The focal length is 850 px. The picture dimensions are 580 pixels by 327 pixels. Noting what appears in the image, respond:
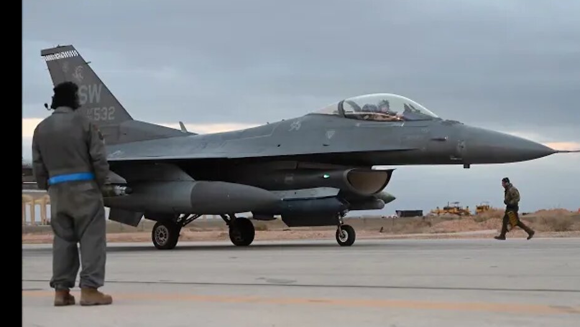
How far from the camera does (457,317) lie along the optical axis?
215 inches

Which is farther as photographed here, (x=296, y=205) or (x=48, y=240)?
(x=48, y=240)

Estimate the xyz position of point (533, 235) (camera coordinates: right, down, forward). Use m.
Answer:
(5.73, 1.69, 19.89)

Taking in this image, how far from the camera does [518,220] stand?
18.8 metres

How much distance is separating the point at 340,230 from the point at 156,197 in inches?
150

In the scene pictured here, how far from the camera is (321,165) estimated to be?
1719 cm

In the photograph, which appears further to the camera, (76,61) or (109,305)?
(76,61)

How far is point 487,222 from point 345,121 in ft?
55.4

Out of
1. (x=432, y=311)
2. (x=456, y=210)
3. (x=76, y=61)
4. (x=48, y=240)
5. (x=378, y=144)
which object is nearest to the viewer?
(x=432, y=311)

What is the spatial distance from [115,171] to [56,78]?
12.3ft

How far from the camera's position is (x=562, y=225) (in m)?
27.3

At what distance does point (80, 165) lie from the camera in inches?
264

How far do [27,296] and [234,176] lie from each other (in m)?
10.8

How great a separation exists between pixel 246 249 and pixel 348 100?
3.63 m

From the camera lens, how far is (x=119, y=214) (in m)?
18.1

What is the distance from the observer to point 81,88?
20831mm

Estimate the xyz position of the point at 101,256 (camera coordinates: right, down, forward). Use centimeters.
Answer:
(-149, 73, 677)

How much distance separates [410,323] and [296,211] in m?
11.6

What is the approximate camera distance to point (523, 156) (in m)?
15.3

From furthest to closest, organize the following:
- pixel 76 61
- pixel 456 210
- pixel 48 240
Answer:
pixel 456 210 → pixel 48 240 → pixel 76 61

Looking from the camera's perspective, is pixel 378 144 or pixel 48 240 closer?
pixel 378 144

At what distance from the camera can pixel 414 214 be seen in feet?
190

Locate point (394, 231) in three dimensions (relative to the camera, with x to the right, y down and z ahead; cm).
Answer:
(408, 265, 3316)
